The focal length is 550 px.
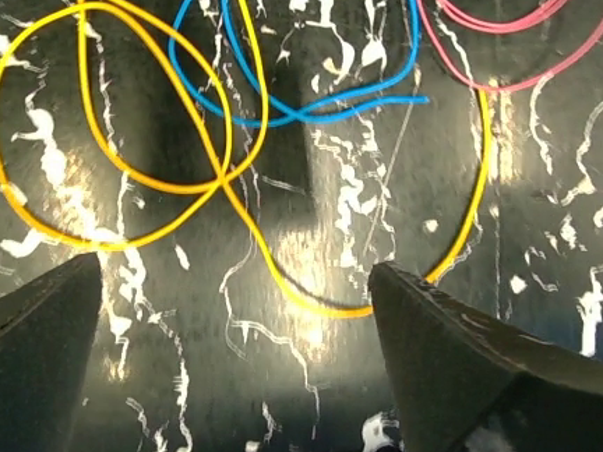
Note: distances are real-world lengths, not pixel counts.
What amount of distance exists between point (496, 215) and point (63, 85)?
179mm

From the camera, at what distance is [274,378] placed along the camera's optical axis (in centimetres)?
23.8

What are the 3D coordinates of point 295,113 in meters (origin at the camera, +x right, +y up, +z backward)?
(-0.003, 0.042, -0.202)

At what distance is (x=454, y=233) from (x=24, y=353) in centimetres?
18.1

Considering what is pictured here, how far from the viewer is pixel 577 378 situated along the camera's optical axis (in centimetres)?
7.6

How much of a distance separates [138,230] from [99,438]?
3.83 inches

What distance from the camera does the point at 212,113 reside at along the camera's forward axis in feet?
0.662

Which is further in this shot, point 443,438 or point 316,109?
point 316,109

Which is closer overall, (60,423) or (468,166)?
(60,423)

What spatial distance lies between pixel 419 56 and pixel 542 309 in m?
0.124

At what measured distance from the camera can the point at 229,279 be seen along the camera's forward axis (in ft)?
0.728

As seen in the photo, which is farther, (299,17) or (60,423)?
(299,17)

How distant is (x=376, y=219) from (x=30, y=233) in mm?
138

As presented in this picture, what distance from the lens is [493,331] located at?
3.91 inches

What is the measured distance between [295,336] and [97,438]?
9.8 cm

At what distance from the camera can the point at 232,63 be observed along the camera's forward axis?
7.80 inches

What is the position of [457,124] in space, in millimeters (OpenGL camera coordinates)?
(61, 40, -219)

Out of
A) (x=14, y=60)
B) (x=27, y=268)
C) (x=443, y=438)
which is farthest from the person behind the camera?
(x=27, y=268)

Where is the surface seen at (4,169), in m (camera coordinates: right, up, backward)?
(-0.112, 0.021, -0.194)

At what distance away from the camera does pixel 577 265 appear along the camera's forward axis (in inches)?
9.70

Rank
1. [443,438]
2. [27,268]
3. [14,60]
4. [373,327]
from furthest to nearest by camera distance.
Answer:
[373,327] > [27,268] > [14,60] > [443,438]

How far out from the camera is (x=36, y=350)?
9.5 centimetres

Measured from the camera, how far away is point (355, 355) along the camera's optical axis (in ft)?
0.791
